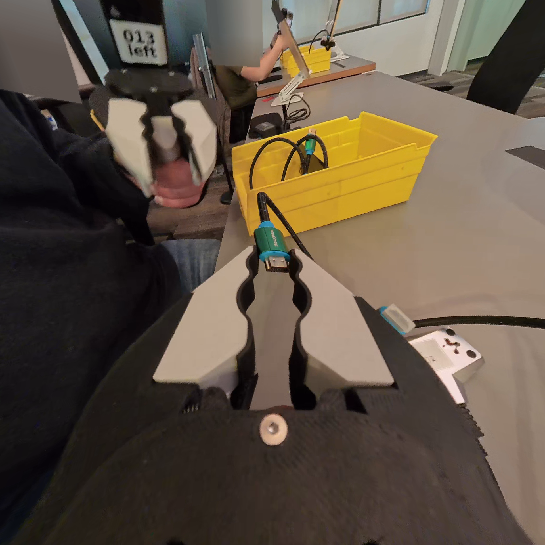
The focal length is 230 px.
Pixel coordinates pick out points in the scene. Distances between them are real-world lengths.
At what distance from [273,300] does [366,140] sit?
15.87 inches

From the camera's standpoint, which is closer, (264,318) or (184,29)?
(264,318)

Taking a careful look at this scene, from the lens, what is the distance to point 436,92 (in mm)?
853

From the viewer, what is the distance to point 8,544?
0.196m

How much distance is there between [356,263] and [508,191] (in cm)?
29.9

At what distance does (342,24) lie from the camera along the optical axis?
11.977 ft

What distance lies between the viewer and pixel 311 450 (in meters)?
0.047

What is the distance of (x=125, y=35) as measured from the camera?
0.622 ft

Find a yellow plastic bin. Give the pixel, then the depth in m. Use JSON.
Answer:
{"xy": [354, 188], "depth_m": 0.352}

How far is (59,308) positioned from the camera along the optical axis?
0.200m

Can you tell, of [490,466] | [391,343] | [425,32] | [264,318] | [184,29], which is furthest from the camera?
[425,32]

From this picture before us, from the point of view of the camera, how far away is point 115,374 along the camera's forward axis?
6.4 cm

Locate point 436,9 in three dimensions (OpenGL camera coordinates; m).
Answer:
(2.521, 4.038, -3.511)

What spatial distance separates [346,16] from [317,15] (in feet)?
1.539

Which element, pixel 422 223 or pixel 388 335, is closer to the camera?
pixel 388 335

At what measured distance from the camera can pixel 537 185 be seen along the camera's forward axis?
371 millimetres

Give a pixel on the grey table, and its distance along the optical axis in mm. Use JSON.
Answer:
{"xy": [442, 250], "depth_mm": 311}

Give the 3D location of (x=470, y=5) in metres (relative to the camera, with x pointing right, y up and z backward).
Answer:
(2.855, 3.859, -3.302)

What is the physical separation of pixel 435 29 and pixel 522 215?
18.149 ft
